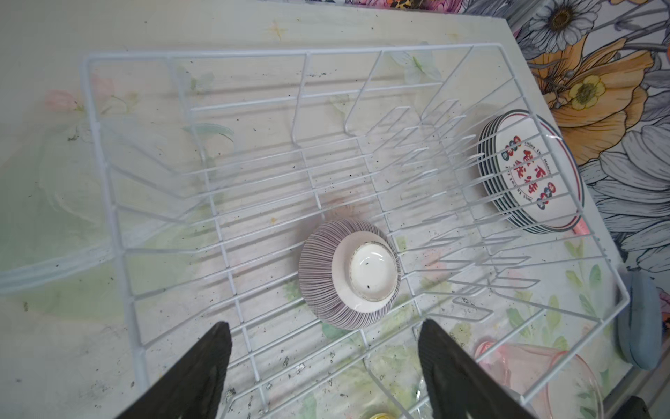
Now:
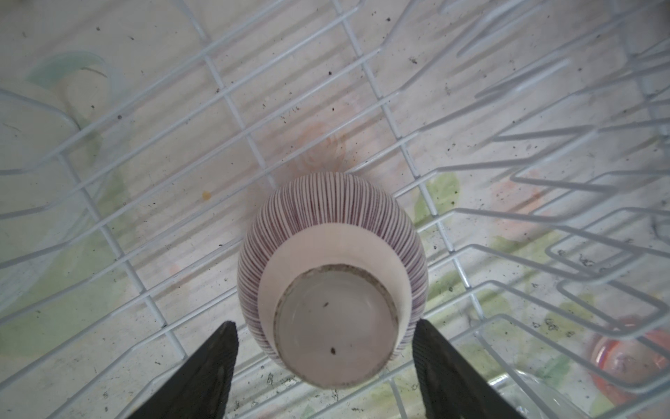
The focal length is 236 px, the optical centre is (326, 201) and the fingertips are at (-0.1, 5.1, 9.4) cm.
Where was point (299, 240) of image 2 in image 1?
[357, 234]
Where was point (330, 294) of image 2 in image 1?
[369, 258]
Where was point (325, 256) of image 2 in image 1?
[372, 239]
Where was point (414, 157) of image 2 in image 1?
[389, 223]
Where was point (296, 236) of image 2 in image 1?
[354, 233]
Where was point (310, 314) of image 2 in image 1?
[360, 267]
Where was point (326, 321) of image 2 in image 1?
[368, 270]
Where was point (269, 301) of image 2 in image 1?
[347, 253]
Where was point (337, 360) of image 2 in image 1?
[370, 291]
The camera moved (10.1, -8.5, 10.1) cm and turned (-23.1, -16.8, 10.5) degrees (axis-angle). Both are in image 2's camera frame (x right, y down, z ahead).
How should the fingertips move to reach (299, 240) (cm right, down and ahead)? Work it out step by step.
In image 1: (357, 234)
Lens distortion: small
Without the rotation = (357, 234) rotated by (23.1, 16.8, -10.5) degrees = (432, 121)
Parallax in x = 432 - 299 = 133 px
Pixels from centre = 432 - 326 = 106 px
Depth = (focal length × move right - pixels from centre × move ahead) / parallax = (236 × 10.1 - 106 × 10.1) / 133 = (2383.6 - 1070.6) / 133 = 1313 / 133 = 9.9 cm
Right of the camera = (x - centre x) × depth / focal length = (299 - 326) × 9.9 / 236 = -1.1 cm
Down from the camera = (y - centre y) × depth / focal length = (240 - 201) × 9.9 / 236 = 1.6 cm
Offset = (right, down, depth) - fingertips = (-1.1, 1.6, 9.9) - (-0.1, 5.1, 9.4) = (-1.0, -3.5, 0.5) cm
Between the fingers? no
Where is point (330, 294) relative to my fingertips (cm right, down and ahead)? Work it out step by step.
In image 1: (369, 258)
Lens distortion: small
Without the rotation = (369, 258) rotated by (23.1, 16.8, -10.5) degrees = (449, 145)
Parallax in y = 145 - 294 = -149 px
Pixels from centre = 145 - 201 = -56 px
Depth = (focal length × move down - pixels from centre × move ahead) / parallax = (236 × (-8.5) - (-56) × 10.1) / (-149) = (-2006 - (-565.6)) / (-149) = -1440.4 / (-149) = 9.7 cm
Right of the camera ≈ 0.1 cm
Down from the camera ≈ 3.6 cm
Offset = (right, down, depth) - fingertips = (0.1, 3.6, 9.7) - (-0.1, 5.1, 9.4) = (0.2, -1.5, 0.3) cm
Between the fingers? maybe
